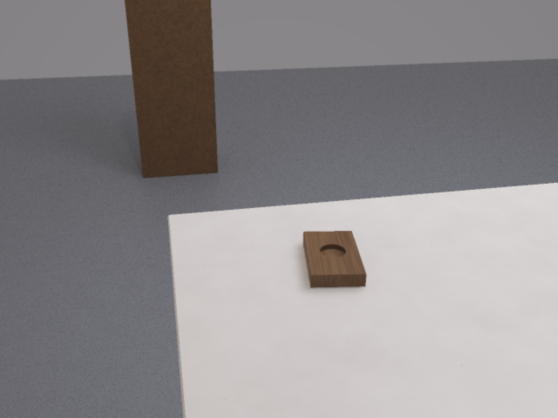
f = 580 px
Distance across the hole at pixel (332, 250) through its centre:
3.1 cm
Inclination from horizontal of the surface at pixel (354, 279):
88°
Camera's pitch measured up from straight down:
64°
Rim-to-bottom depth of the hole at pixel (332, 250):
0.7 cm
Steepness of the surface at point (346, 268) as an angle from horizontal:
0°
